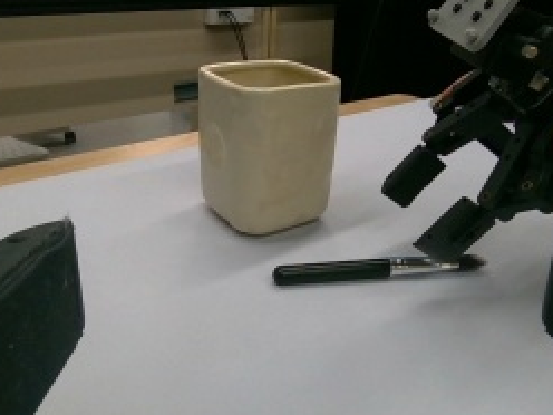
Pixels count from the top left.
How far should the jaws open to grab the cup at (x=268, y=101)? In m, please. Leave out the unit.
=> 0.093
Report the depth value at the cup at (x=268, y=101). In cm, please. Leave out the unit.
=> 29.8
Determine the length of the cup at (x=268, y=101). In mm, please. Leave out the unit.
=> 131
